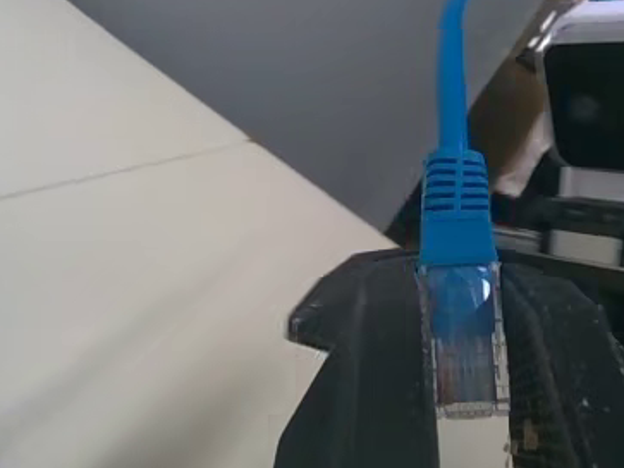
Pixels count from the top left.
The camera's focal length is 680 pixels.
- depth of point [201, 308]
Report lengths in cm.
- 39 cm
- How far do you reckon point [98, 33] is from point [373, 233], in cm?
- 31 cm
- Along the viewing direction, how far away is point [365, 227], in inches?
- 25 in
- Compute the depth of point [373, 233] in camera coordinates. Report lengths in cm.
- 64 cm
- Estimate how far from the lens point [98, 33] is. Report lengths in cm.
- 65 cm
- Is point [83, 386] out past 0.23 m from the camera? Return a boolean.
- true
